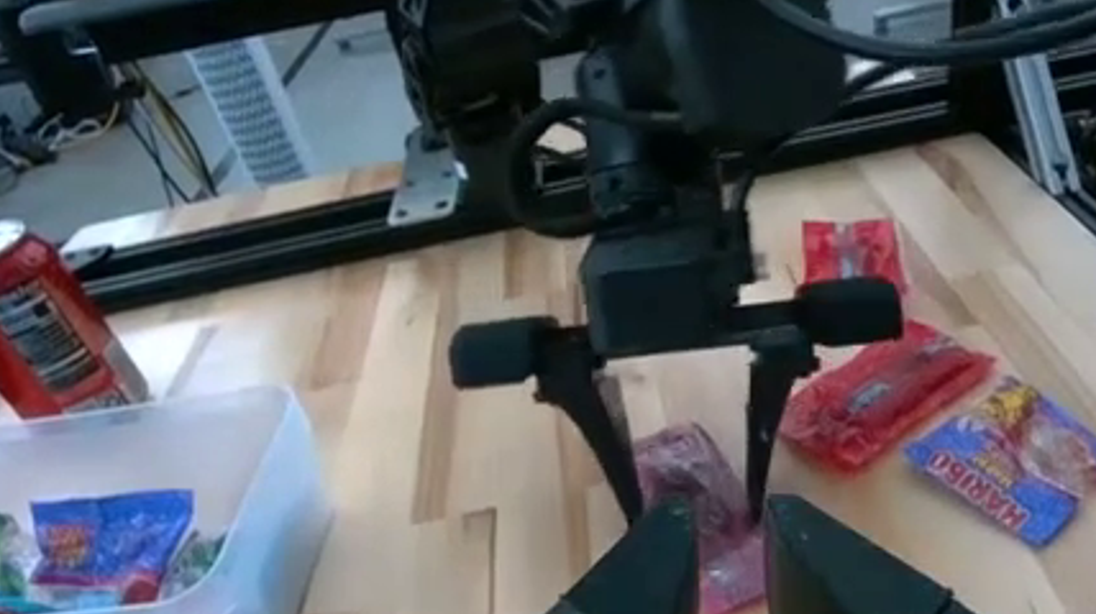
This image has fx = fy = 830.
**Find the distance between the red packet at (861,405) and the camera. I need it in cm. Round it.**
40 centimeters.

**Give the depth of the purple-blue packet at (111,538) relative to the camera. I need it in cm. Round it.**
38 centimeters.

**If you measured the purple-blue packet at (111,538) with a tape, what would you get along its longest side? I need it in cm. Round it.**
7 centimeters.

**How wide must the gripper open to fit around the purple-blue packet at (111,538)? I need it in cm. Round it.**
4 centimeters.

